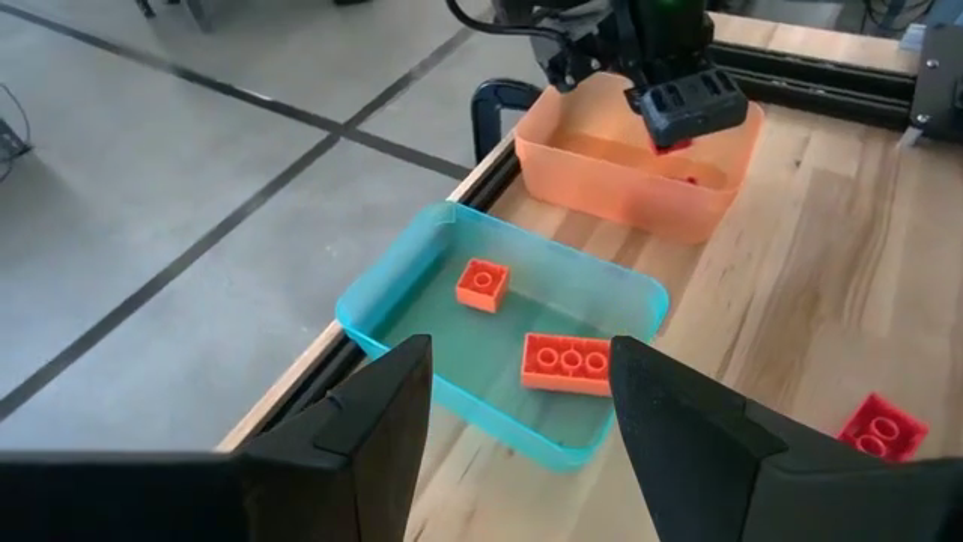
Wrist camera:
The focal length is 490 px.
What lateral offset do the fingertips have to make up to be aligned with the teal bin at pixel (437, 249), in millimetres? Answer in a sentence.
Lining my fingers up with the teal bin at pixel (437, 249) takes a sideways move of 49 millimetres left.
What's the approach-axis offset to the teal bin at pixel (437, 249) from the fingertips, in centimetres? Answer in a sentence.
The approach depth from the fingertips to the teal bin at pixel (437, 249) is about 28.1 centimetres.
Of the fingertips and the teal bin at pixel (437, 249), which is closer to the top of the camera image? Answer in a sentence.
The teal bin at pixel (437, 249) is nearer the top of the camera image than the fingertips.
